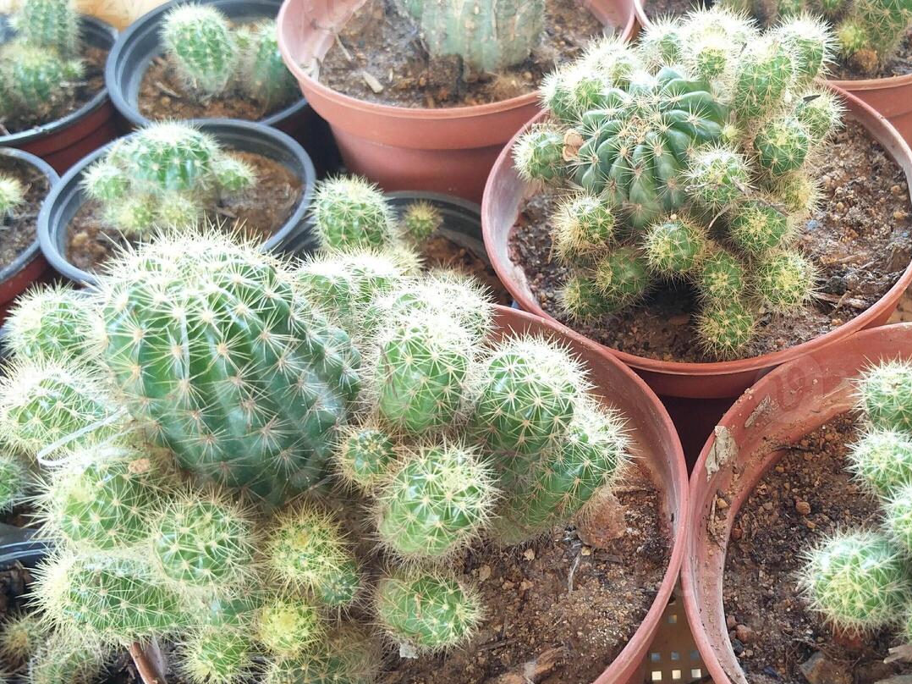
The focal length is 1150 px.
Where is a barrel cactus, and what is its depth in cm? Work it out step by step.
Location: (686, 173)
Opposite edges: (607, 313), (772, 31)
Apparent span = √((772 − 607)² + (313 − 31)²) = 327 px
True span ≈ 12.0 cm
Distance from the camera = focal length × true span ÷ apparent span = 1150 × 12.0 ÷ 327 = 42.2 cm
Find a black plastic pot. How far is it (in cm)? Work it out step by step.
Location: (214, 126)
Opposite edges: (39, 225), (304, 151)
Apparent span = √((304 − 39)² + (225 − 151)²) = 275 px
True span ≈ 13.2 cm
Distance from the camera = focal length × true span ÷ apparent span = 1150 × 13.2 ÷ 275 = 55.2 cm
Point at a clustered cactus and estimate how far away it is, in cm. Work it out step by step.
Location: (288, 473)
Opposite edges: (45, 522), (614, 414)
Apparent span = √((614 − 45)² + (522 − 414)²) = 579 px
True span ≈ 16.8 cm
Distance from the camera = focal length × true span ÷ apparent span = 1150 × 16.8 ÷ 579 = 33.4 cm
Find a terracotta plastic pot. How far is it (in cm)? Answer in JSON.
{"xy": [723, 372], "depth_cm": 43.4}
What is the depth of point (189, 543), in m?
0.310
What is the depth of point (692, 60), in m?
0.423
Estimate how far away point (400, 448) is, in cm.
33.2
